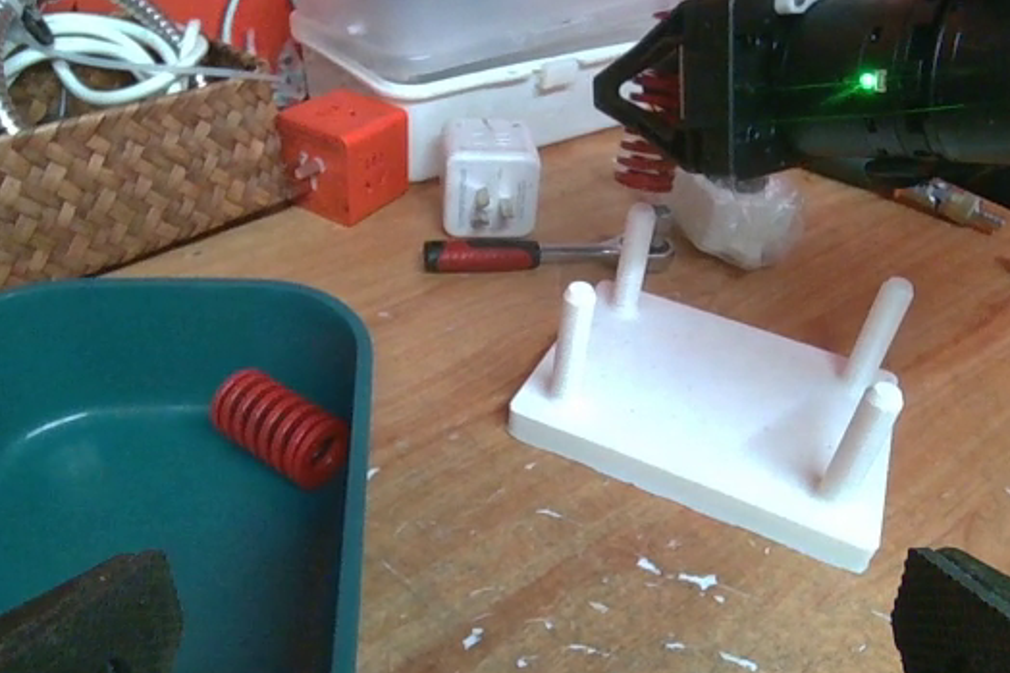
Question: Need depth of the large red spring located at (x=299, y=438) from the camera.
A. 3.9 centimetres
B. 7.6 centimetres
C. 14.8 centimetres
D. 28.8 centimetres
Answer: D

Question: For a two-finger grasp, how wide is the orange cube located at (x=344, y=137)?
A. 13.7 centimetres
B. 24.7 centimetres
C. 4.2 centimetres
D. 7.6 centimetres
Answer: D

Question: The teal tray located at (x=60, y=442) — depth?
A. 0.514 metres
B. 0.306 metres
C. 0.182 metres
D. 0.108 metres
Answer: B

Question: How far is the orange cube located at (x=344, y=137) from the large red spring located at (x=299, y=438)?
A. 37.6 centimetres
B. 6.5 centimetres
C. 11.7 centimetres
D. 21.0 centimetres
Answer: D

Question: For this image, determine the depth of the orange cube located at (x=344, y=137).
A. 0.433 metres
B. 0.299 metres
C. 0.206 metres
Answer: A

